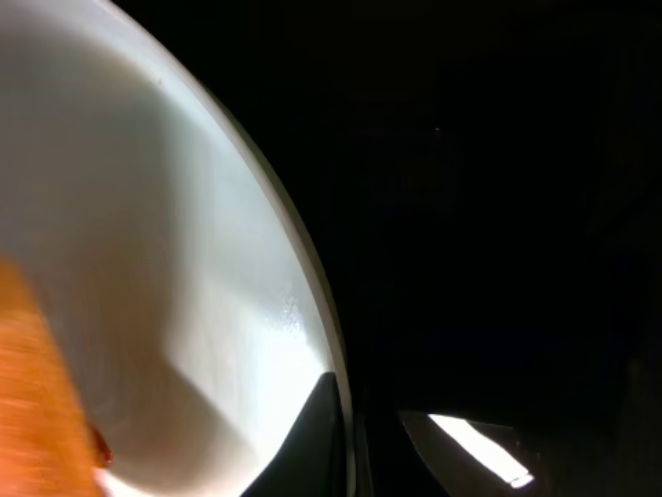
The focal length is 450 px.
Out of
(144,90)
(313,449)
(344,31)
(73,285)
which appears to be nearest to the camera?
(313,449)

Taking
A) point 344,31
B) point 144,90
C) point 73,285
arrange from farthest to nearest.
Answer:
point 73,285 → point 144,90 → point 344,31

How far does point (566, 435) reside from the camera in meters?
0.09

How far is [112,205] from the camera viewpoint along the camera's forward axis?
119 millimetres

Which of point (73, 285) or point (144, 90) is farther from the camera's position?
point (73, 285)

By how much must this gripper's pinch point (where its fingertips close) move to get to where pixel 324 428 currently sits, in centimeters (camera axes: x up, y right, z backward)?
(0.7, -0.3, 2.6)

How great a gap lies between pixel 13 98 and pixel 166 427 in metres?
0.10

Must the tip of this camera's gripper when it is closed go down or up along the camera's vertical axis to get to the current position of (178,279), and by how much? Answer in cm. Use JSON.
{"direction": "up", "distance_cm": 2.6}

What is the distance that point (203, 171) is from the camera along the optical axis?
4.14 inches

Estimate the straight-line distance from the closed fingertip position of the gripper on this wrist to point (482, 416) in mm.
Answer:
30

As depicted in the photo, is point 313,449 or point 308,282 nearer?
point 313,449

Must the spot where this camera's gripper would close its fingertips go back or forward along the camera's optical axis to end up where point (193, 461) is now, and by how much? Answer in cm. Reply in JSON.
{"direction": "forward", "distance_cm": 3.4}

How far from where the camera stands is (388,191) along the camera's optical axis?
0.09m

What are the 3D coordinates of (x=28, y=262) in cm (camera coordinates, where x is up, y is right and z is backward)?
(-0.4, -8.9, -13.3)

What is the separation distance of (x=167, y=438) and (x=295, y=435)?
0.264ft

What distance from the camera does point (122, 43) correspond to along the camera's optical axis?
10.4 cm

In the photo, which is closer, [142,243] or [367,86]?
[367,86]

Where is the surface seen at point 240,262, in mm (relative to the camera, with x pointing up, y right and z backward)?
(-3, -21, -108)

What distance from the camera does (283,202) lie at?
0.10m

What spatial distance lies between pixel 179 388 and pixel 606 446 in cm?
10.4

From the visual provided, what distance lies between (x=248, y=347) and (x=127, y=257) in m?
0.04

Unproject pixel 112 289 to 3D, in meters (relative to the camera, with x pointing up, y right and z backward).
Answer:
(-0.011, -0.061, -0.125)

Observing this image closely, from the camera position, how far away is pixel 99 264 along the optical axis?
125 mm

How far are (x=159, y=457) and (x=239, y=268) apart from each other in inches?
2.69

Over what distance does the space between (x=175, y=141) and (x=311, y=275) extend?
4.5cm

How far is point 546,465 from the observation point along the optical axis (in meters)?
0.09

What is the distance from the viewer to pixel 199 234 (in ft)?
0.36
